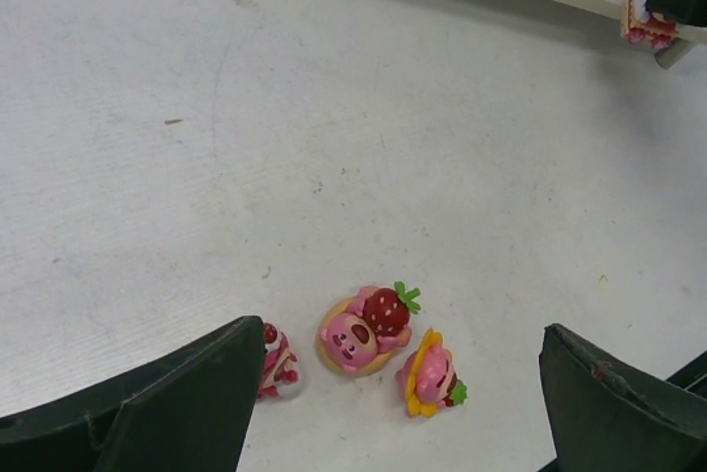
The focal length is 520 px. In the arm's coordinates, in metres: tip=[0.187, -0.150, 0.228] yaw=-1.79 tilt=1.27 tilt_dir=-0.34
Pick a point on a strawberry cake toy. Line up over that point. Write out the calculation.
Strawberry cake toy: pixel (363, 329)
Going straight down, the gripper lands at: (292, 407)
Gap right in the image ≈ 0.036 m
Gap up in the image ≈ 0.047 m
Image right, in the arm's axes = (cos(yaw), sin(yaw)) = (cos(-1.79), sin(-1.79)) = (-0.217, -0.976)
Image up, in the arm's axes = (-sin(yaw), cos(yaw)) = (0.976, -0.217)
Move = gap right × image right + gap up × image up = 0.036 × (-0.217, -0.976) + 0.047 × (0.976, -0.217) = (0.038, -0.045) m
Target = tip + move = (0.187, -0.150) + (0.038, -0.045) = (0.225, -0.195) m
Length of the move = √(0.038² + (-0.045)²) = 0.059 m
Lined up to begin with (within 0.02 m)? 0.059 ≥ 0.02, so no
